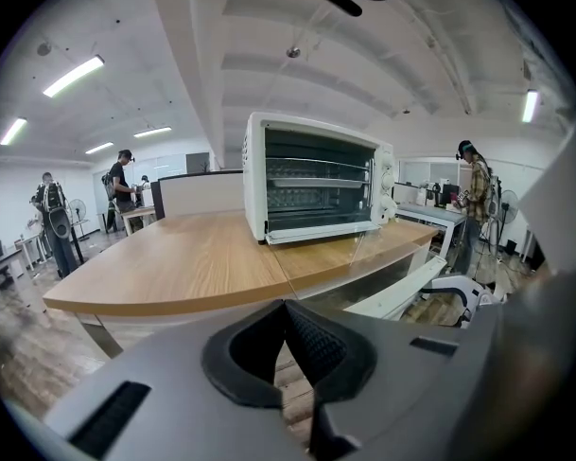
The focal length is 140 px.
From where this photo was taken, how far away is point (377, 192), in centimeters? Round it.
Around 37 cm
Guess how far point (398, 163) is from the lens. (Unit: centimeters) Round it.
Around 461 cm
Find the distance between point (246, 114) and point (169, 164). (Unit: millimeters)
Around 3106 mm
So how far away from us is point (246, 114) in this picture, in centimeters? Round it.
Around 384 cm
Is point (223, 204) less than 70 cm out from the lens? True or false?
False
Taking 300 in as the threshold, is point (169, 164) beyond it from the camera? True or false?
False
